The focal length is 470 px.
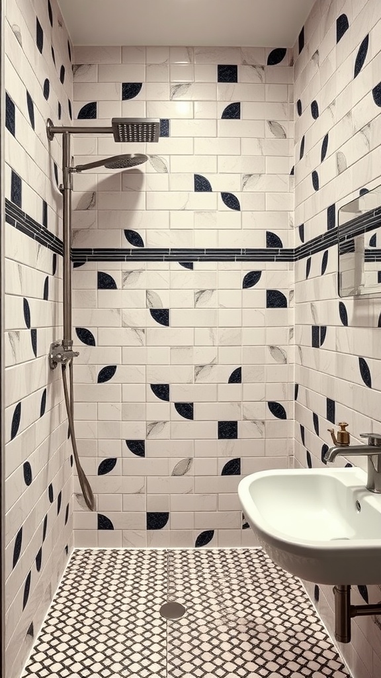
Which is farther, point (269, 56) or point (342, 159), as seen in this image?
point (269, 56)

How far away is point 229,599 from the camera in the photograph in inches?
76.3

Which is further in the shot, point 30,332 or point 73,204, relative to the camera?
point 73,204

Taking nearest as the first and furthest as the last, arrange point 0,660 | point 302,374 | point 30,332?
point 0,660, point 30,332, point 302,374

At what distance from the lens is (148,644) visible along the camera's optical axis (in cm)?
168

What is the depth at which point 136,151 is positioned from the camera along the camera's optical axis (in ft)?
7.63

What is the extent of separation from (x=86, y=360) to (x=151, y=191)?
900mm

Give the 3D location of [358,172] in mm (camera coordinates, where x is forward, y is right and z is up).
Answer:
(1537, 554, 547)

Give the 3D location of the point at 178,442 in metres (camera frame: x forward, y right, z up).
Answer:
(2.35, -0.06, -0.52)

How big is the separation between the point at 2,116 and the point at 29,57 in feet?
1.59

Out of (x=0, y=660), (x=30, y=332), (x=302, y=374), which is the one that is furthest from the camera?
(x=302, y=374)

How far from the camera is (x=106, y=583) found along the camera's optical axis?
2.06m

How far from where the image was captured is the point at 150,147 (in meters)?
2.32

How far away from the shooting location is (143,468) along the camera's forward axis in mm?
2350

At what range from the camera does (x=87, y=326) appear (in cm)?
233

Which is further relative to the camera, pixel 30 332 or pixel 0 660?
pixel 30 332

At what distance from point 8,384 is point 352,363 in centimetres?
112

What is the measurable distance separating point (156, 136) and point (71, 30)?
0.72 meters

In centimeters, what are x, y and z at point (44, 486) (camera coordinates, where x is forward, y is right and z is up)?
(184, -57, -58)

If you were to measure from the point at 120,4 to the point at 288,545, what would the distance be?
2.20 meters

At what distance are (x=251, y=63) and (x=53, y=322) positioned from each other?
1.61 meters

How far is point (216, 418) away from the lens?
2357 mm

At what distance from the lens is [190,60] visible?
2.31 meters
